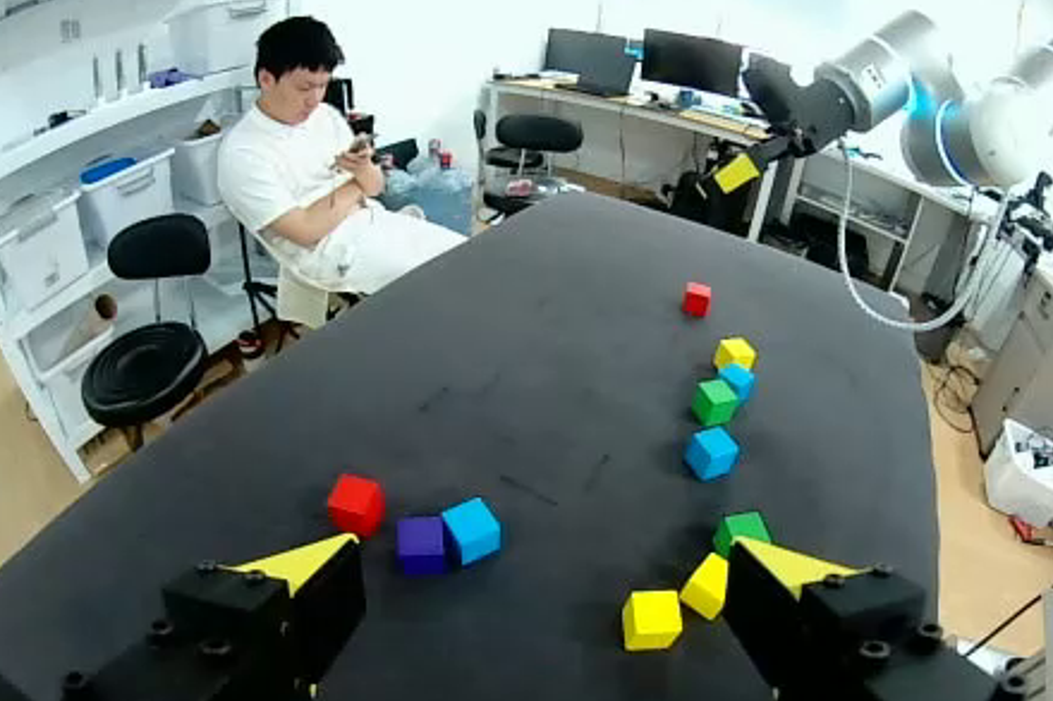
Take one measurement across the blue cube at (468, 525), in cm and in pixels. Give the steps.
Real size: about 4.0 cm
Endpoints: (459, 504), (483, 557)
Size in the image = sqrt((483 - 459)^2 + (557 - 504)^2) = 58 px
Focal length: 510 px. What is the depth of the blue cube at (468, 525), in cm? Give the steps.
Distance = focal length * real size / size in the image = 510 * 4.0 / 58 = 35.2 cm
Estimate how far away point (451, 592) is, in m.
0.31
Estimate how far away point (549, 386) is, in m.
0.49
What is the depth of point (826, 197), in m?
2.44
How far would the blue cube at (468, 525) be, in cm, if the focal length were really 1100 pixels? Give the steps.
Distance = focal length * real size / size in the image = 1100 * 4.0 / 58 = 75.9 cm
